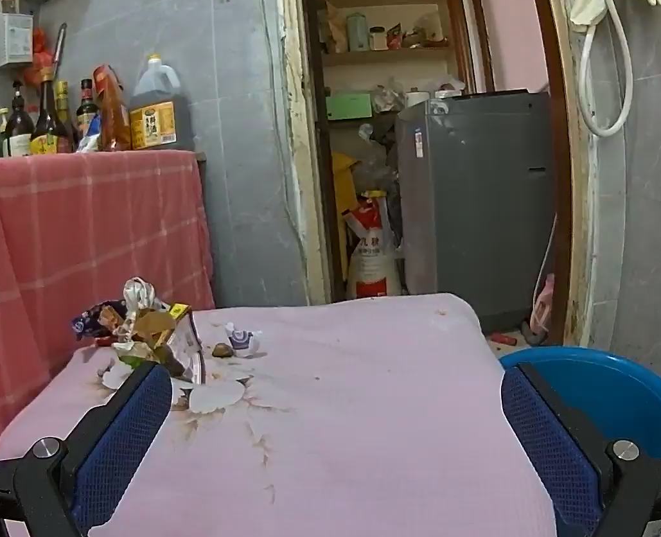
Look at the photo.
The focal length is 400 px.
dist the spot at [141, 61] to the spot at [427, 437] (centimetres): 99.1
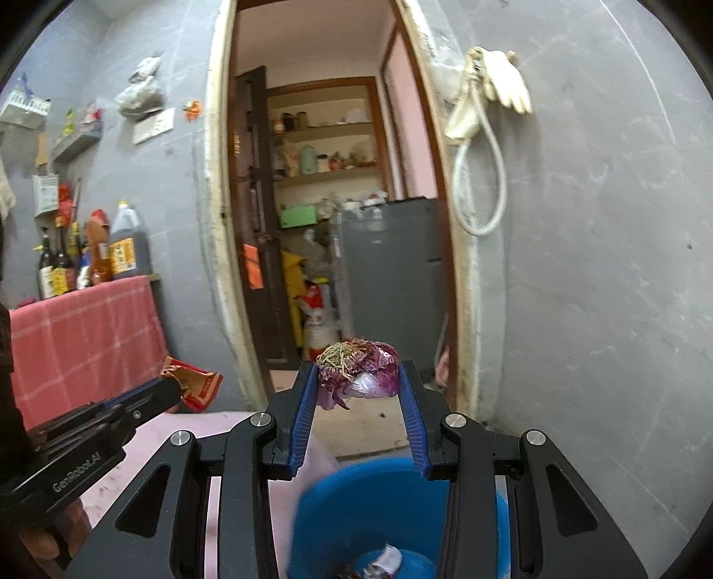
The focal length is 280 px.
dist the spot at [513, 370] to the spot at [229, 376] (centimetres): 89.9
